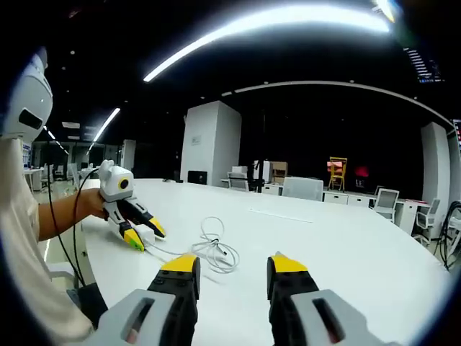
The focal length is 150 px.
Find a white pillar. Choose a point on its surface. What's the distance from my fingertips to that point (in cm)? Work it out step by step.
Where the fingertips would meet: at (244, 244), depth ≈ 12.8 cm
White pillar: at (213, 124), depth ≈ 291.3 cm
Ahead = object depth - fingertip depth = 291.3 - 12.8 = 278.5 cm
Right of the fingertips ≈ -38.9 cm
Down from the fingertips ≈ -122.9 cm
Distance = √(ahead² + right² + down²) = √(278.5² + (-38.9)² + (-122.9)²) = 306.9 cm
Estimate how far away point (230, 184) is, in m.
2.83
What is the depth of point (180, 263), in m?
0.09
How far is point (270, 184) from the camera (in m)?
2.61
